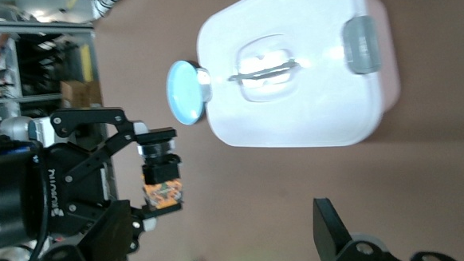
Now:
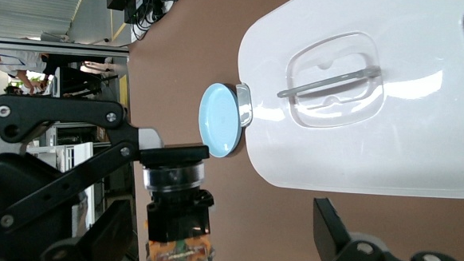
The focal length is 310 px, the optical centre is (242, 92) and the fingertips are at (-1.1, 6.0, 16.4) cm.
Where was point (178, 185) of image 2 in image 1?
[159, 153]
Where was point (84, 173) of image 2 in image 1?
[106, 151]
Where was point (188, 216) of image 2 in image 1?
[167, 169]
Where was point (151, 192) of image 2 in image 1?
[144, 158]
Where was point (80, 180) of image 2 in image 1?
[104, 155]
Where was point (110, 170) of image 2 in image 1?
[119, 148]
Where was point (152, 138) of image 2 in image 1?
[142, 127]
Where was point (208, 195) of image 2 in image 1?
[178, 157]
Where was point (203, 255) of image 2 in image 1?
[177, 190]
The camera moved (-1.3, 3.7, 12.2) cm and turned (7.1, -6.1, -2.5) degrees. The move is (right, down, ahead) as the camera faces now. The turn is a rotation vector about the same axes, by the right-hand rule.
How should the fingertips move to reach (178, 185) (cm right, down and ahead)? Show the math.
Match in image 1: (159, 153)
Lens distortion: small, but there's too little parallax to triangulate reliably
Depth by eye ~ 15.5 cm
Right of the camera = (x - centre x) * depth / focal length = (178 - 242) * 15.5 / 310 = -3.2 cm
Down from the camera = (y - centre y) * depth / focal length = (185 - 92) * 15.5 / 310 = 4.7 cm
Offset = (right, down, depth) - fingertips = (-3.2, 4.7, 15.5) - (-1.1, 6.0, 16.4) = (-2.1, -1.3, -0.9) cm
Between the fingers? maybe
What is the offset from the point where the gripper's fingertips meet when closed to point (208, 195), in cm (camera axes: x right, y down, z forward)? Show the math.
Match in image 1: (178, 157)
Lens distortion: small
Corrected for the turn = (178, 157) rotated by (-7.1, 6.1, 2.5) degrees = (207, 195)
Parallax in x = 207 - 208 = -1 px, too small to triangulate
Depth by eye ~ 16.9 cm
Right of the camera = (x - centre x) * depth / focal length = (208 - 242) * 16.9 / 310 = -1.9 cm
Down from the camera = (y - centre y) * depth / focal length = (195 - 92) * 16.9 / 310 = 5.6 cm
Offset = (right, down, depth) - fingertips = (-1.9, 5.6, 16.9) - (-1.1, 6.0, 16.4) = (-0.8, -0.4, 0.5) cm
Between the fingers? maybe
